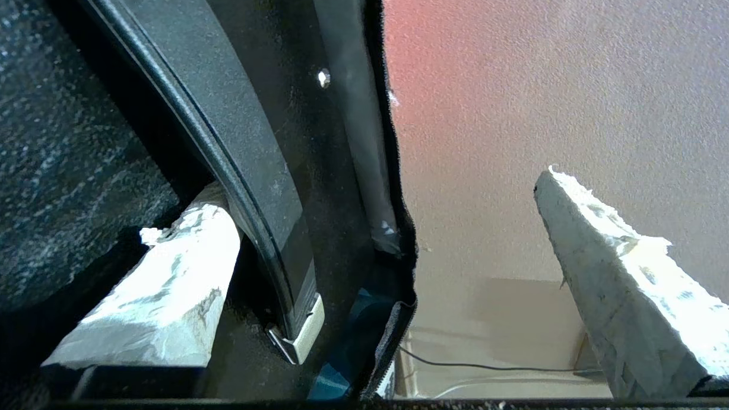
depth at the surface at column 433, row 140: 43 cm
distance from camera to the surface at column 480, row 286: 53 cm
deeper of the surface at column 660, row 196 and the surface at column 576, row 346: The surface at column 576, row 346
the surface at column 582, row 84 depth estimate: 33 cm
